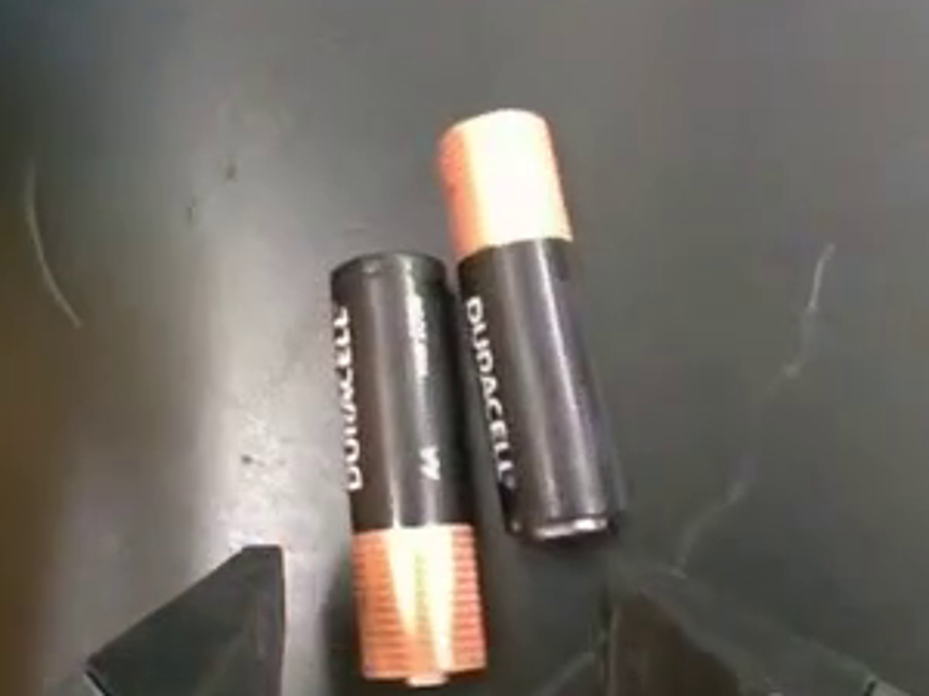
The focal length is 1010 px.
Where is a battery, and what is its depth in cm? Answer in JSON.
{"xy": [419, 604], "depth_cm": 11.0}
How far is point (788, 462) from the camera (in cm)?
12.2
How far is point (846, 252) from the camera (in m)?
0.125
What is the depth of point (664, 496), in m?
0.124
